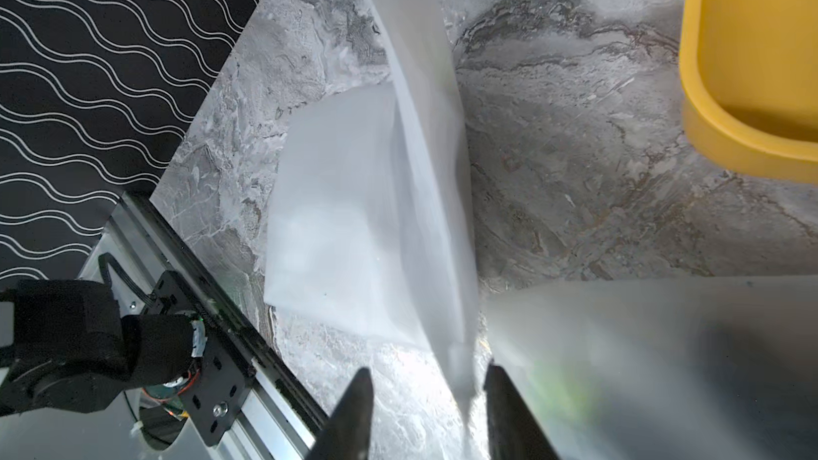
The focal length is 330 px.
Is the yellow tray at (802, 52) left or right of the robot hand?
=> right
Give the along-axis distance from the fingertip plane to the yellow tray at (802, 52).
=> 174 mm
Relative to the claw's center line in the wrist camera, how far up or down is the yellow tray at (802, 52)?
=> up by 69 mm
